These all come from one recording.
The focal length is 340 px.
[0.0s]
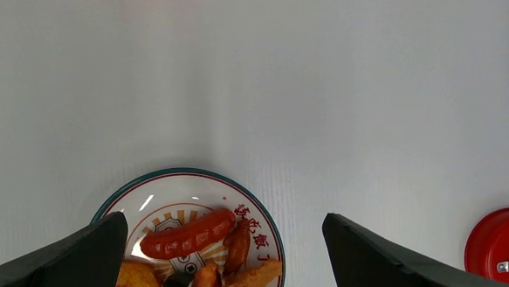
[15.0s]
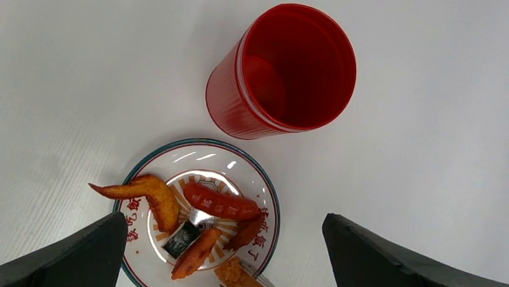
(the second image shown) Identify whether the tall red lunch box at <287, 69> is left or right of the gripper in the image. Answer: right
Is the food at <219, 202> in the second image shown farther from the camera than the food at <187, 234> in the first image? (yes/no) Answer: yes
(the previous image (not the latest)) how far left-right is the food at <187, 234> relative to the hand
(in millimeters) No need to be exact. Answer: left: 41 mm
